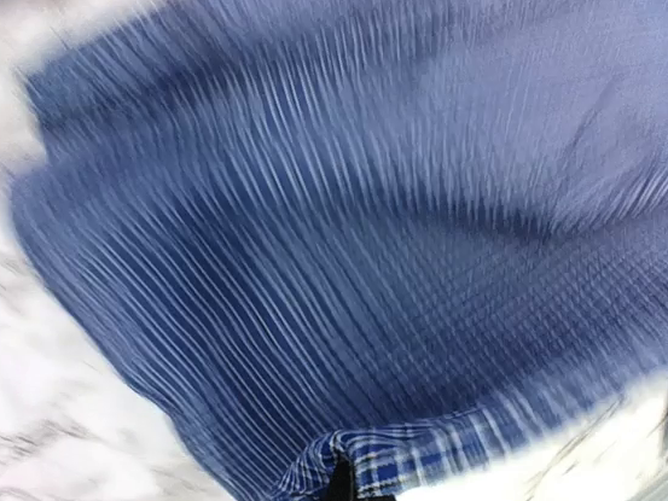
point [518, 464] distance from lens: 22.7 centimeters.
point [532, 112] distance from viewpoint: 21.1 centimeters.
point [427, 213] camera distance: 20.5 centimeters.
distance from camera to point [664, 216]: 21.6 centimeters.
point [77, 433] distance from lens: 19.3 centimeters.
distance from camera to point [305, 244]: 19.8 centimeters.
